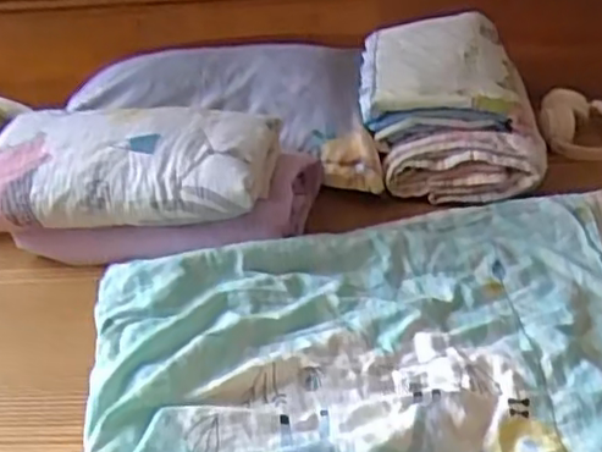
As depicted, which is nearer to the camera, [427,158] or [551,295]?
[551,295]

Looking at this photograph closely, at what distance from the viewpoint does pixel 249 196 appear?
111.4cm

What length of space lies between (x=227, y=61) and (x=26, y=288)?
57.2 centimetres

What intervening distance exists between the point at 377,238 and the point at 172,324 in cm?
32.5

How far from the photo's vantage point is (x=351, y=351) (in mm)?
981

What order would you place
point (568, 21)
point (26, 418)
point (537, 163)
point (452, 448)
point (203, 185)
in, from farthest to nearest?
point (568, 21) → point (537, 163) → point (203, 185) → point (26, 418) → point (452, 448)

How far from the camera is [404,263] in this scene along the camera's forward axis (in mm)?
1130

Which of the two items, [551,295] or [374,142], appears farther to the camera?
[374,142]

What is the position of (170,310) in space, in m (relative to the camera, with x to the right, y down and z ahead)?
(-0.176, 0.114, 1.058)

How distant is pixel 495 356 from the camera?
3.045 feet

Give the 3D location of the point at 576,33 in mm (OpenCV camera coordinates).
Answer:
(575, -401, 1621)

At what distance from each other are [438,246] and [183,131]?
1.370 feet

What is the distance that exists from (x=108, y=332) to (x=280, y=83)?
56.9 cm

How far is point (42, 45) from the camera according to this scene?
1714 mm

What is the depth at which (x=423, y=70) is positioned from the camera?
1.35 meters

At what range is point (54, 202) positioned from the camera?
115.2 centimetres

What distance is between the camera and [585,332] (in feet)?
3.27

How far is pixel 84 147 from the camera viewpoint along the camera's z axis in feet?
3.92

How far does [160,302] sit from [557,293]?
1.768 feet

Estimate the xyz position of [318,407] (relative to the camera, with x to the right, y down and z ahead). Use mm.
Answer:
(20, 210, 907)

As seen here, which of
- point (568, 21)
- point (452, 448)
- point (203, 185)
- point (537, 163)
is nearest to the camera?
point (452, 448)

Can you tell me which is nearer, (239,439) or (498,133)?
(239,439)

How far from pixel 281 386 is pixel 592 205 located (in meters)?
0.60
